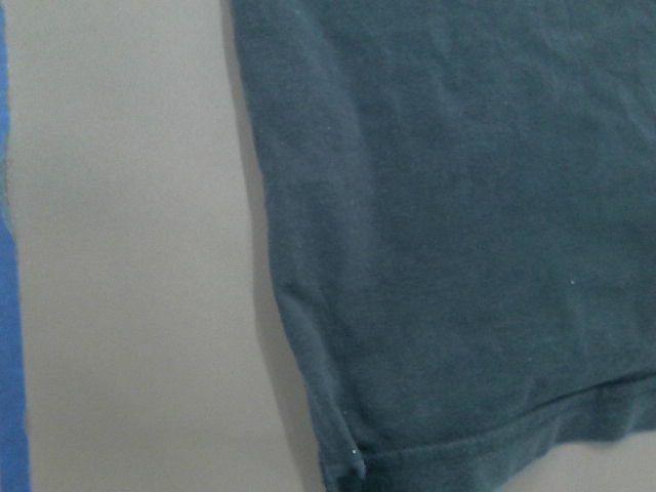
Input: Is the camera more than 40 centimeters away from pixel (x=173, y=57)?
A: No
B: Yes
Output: A
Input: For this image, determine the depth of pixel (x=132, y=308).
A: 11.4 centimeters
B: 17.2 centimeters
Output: B
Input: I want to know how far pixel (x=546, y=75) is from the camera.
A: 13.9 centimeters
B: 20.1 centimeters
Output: B
